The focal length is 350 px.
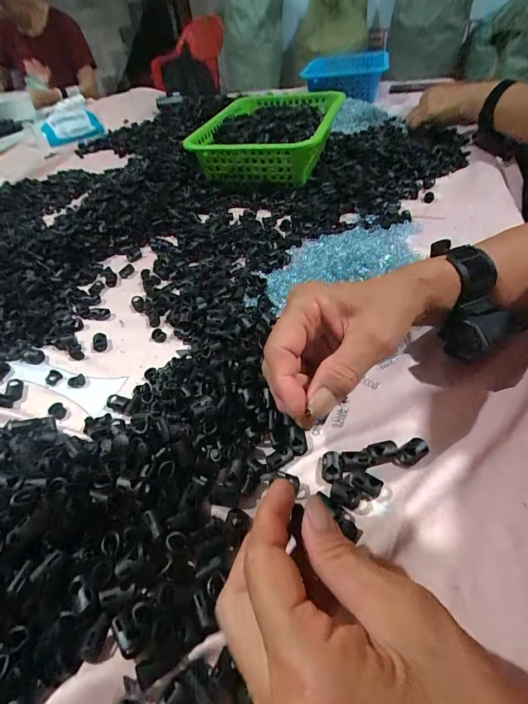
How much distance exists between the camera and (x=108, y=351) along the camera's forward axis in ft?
1.171

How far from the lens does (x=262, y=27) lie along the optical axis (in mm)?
1637

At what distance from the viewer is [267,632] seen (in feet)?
0.405

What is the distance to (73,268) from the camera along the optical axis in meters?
0.449

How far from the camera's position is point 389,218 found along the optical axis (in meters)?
0.472

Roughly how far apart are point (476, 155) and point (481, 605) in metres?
0.634

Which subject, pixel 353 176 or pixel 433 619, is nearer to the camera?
pixel 433 619

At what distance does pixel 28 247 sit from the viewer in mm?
449

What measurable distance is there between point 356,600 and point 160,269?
15.97 inches

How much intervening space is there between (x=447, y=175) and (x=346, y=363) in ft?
1.640

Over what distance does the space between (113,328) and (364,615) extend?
346mm

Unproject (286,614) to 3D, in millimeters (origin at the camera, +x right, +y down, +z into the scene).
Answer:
(8, 92, 124)

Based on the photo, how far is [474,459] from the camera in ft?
0.787

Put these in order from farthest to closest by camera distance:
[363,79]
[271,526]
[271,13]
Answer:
[271,13] > [363,79] > [271,526]

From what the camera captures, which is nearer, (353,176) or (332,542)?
(332,542)

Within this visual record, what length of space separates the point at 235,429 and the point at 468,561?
0.166 metres

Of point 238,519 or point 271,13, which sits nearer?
point 238,519

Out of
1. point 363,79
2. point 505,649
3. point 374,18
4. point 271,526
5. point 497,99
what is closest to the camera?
point 271,526

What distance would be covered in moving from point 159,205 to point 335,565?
0.515 m

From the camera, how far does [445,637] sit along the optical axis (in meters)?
0.119

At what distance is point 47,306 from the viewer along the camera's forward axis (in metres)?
0.400

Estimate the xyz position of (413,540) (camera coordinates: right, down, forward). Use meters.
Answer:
(0.090, 0.113, 0.212)

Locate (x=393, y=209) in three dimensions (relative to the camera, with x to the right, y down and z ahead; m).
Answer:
(0.181, -0.200, 0.495)
